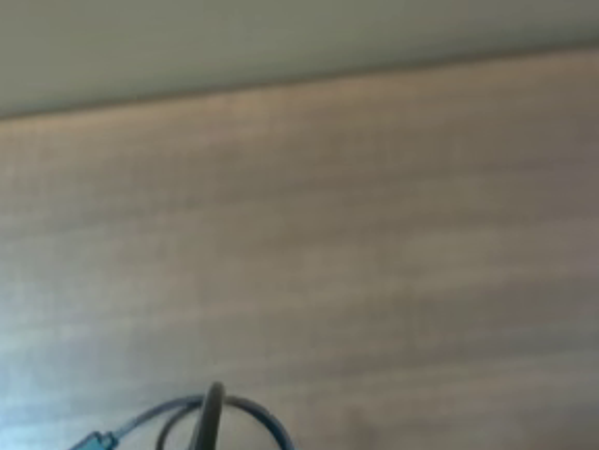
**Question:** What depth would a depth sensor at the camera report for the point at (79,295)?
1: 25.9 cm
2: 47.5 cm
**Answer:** 2: 47.5 cm

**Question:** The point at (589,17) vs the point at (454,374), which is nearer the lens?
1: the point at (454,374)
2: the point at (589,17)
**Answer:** 1: the point at (454,374)

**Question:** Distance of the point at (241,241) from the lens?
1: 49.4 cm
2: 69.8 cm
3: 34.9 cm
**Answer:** 1: 49.4 cm

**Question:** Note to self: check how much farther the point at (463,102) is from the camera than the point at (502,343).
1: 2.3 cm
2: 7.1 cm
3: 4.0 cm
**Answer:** 2: 7.1 cm

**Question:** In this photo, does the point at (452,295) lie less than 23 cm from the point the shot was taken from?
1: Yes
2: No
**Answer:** 2: No

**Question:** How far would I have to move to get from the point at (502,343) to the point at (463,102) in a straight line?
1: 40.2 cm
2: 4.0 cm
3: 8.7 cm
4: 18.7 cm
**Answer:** 4: 18.7 cm

